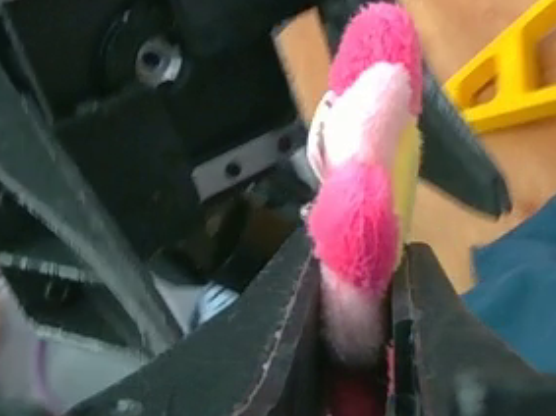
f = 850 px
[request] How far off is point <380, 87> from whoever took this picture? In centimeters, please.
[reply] 11.8
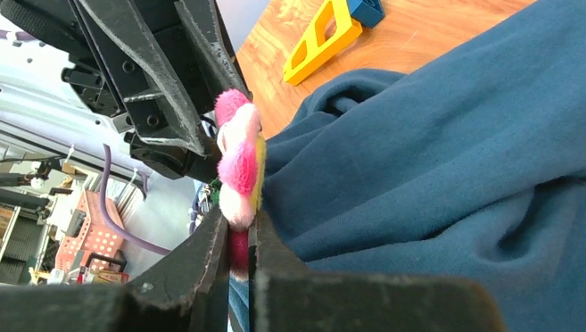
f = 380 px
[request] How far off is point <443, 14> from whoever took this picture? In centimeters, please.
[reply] 35.3
